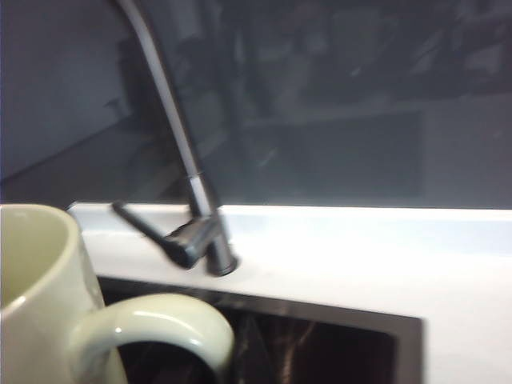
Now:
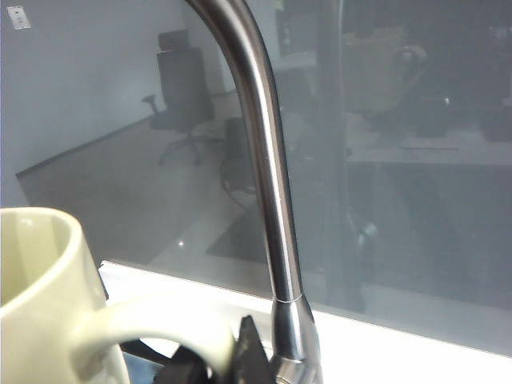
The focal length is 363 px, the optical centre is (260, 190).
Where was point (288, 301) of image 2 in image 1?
[192, 175]
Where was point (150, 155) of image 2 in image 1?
[95, 100]
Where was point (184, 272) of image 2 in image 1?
[134, 193]
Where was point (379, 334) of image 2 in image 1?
[268, 208]
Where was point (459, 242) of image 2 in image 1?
[299, 127]
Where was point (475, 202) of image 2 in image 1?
[300, 97]
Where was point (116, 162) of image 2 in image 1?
[72, 110]
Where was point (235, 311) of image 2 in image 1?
[173, 213]
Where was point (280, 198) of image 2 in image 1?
[174, 101]
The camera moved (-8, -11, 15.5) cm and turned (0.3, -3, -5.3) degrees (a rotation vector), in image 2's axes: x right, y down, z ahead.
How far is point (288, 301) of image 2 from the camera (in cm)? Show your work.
Same point in image 1: (192, 175)
Lens distortion: small
Corrected for the turn = (192, 175) rotated by (-0.3, 3, 5.3) degrees = (213, 172)
Shift in y = 172 − 301 = -129 px
Pixels from centre = 172 − 190 = -18 px
Depth = (focal length × move down − pixels from centre × move ahead) ÷ shift = (363 × (-11) − (-18) × 15.5) ÷ (-129) = (-3993 − (-279)) ÷ (-129) = -3714 ÷ (-129) = 28.8 cm
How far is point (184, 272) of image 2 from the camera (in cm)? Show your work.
Same point in image 1: (134, 193)
Lens distortion: small
Corrected for the turn = (134, 193) rotated by (-0.3, 3, 5.3) degrees = (155, 184)
Shift in y = 184 − 272 = -88 px
Pixels from centre = 184 − 190 = -6 px
Depth = (focal length × move down − pixels from centre × move ahead) ÷ shift = (363 × (-11) − (-6) × 15.5) ÷ (-88) = (-3993 − (-93)) ÷ (-88) = -3900 ÷ (-88) = 44.3 cm
